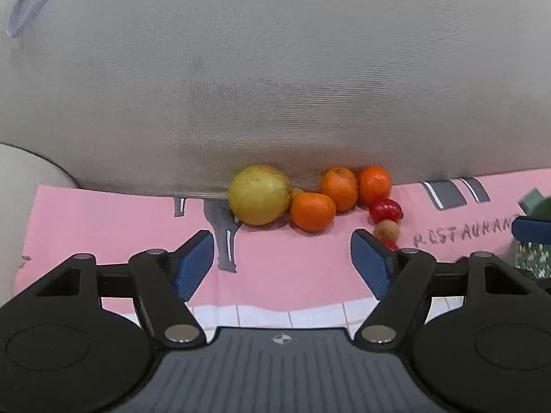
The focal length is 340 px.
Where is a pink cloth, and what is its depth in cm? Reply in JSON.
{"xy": [109, 216], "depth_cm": 32.2}
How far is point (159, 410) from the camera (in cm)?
3.9
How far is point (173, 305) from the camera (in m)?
0.071
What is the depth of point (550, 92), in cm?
34.4
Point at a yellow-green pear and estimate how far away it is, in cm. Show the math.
Pixel: (260, 201)
Endpoints: (228, 187), (289, 204)
Apparent size = sqrt((289 - 228)^2 + (204 - 187)^2) = 63 px
True size ≈ 6.4 cm
Distance from the camera = focal length * true size / apparent size = 340 * 6.4 / 63 = 34.5 cm
